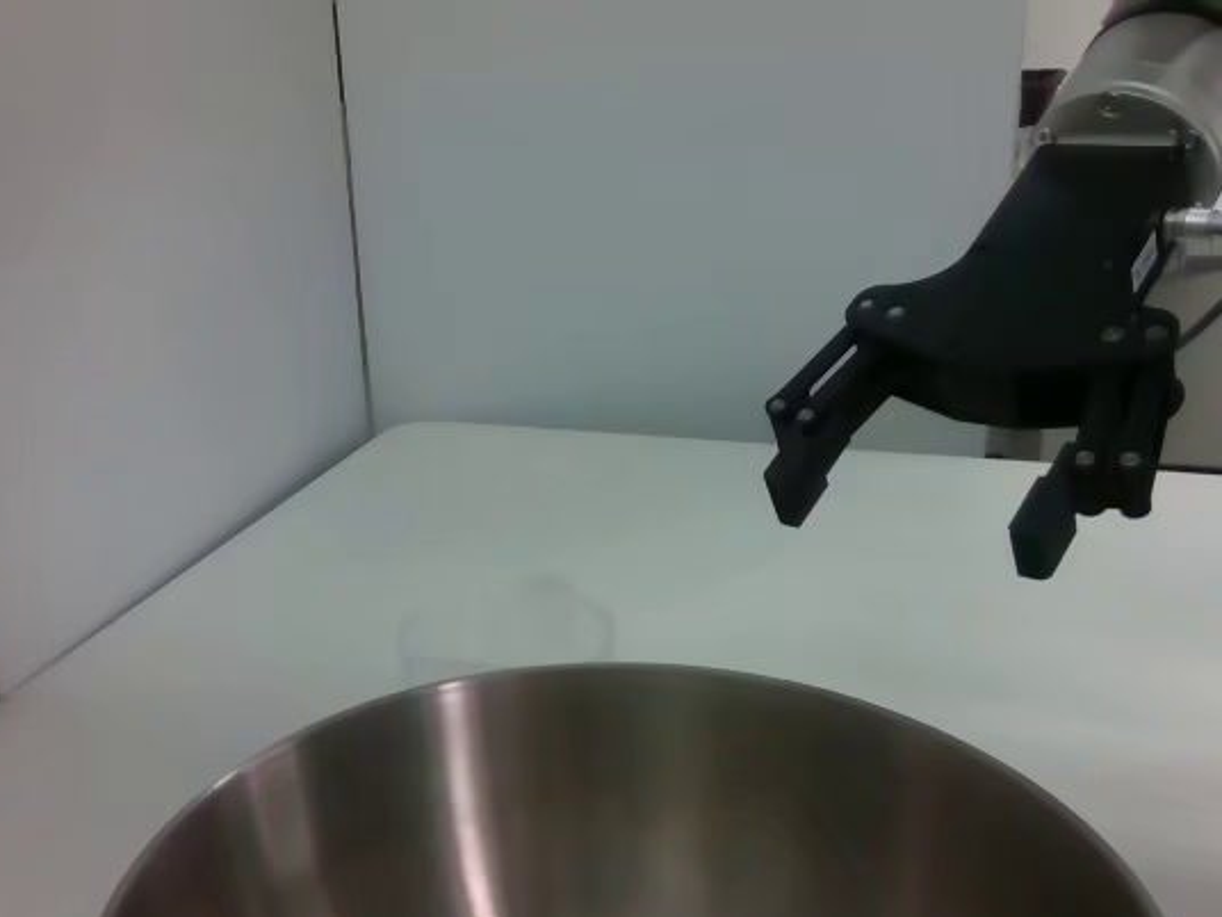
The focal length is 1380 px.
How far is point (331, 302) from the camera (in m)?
0.86
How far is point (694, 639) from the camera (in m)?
0.61
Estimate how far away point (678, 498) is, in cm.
77.3
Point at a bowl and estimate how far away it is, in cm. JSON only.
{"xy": [447, 845], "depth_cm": 39.0}
